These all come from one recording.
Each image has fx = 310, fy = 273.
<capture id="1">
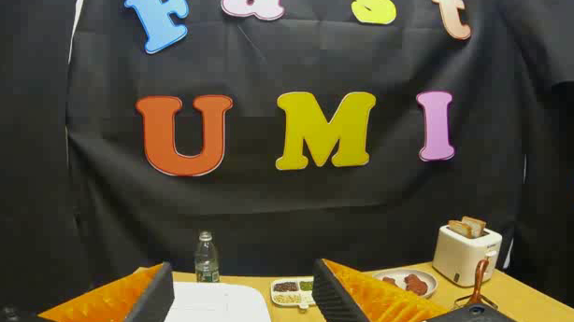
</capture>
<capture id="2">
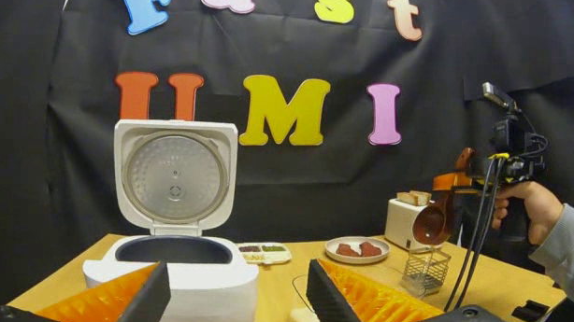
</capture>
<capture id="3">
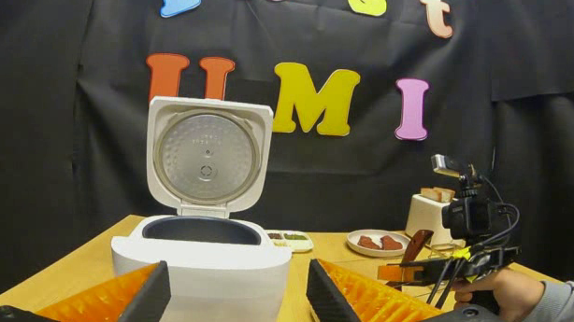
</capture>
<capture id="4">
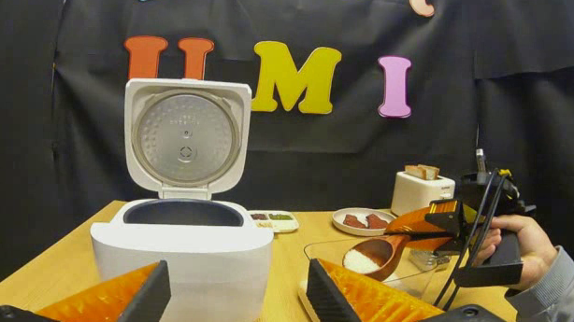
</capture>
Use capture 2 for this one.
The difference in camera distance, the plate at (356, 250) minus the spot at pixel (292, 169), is -247 millimetres.
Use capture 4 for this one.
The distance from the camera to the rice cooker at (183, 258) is 290 millimetres.
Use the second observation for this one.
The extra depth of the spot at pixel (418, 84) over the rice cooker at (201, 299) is 868 millimetres.
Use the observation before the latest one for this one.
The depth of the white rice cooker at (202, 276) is 294 millimetres.
